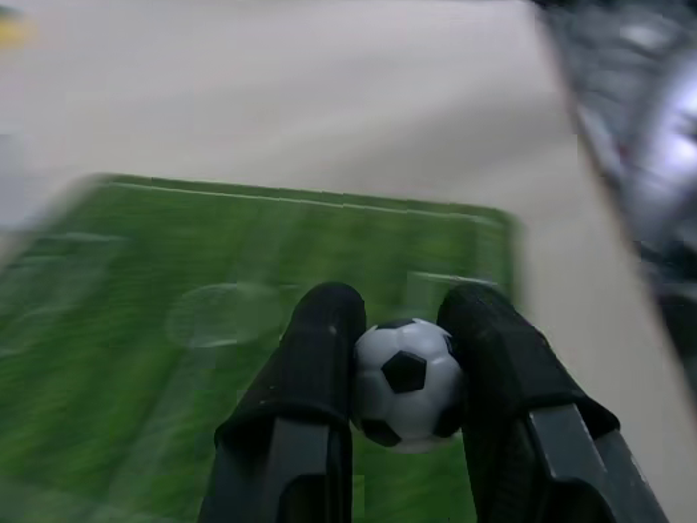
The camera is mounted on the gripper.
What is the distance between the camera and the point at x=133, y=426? 16.3cm
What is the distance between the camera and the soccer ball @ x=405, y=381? 7.9cm
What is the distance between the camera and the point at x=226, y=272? 22.6cm
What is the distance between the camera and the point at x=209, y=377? 17.8cm
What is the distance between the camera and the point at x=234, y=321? 20.0cm
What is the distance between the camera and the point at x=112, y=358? 18.8cm
